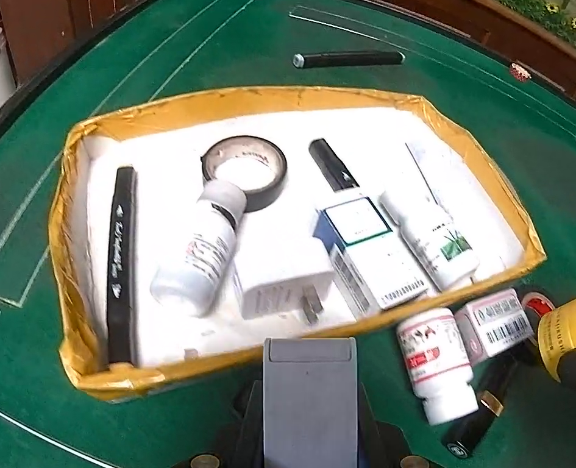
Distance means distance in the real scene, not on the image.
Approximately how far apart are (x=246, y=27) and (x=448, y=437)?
1.522 feet

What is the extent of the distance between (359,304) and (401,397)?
59 mm

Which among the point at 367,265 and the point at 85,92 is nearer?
the point at 367,265

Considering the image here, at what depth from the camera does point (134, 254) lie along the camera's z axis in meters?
0.21

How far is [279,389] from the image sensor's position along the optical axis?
89 millimetres

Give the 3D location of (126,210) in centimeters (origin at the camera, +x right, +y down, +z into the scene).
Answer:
(-10.0, -1.7, 21.7)

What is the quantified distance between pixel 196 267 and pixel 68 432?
4.54 inches

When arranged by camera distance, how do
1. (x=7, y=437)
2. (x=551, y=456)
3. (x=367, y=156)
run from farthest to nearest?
(x=367, y=156), (x=551, y=456), (x=7, y=437)

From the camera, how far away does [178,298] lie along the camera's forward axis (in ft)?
0.59

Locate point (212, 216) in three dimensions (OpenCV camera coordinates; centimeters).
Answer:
(-4.1, -1.0, 20.2)

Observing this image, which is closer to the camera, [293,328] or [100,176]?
[293,328]

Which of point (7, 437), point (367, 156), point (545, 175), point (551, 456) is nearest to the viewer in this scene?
point (7, 437)

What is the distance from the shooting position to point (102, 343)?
169mm

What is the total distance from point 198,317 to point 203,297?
2.1 centimetres

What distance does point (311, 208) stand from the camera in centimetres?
25.5

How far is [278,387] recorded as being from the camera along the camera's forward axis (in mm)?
89

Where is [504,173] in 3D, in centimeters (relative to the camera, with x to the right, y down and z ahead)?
(21.7, -7.0, 33.2)

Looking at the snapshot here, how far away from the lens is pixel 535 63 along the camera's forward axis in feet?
3.37

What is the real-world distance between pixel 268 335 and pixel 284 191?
0.11 m

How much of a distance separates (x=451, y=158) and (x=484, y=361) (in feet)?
0.55

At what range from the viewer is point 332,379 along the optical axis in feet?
0.29

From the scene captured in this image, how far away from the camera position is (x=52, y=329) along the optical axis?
183mm

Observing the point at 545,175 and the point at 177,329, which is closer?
the point at 177,329
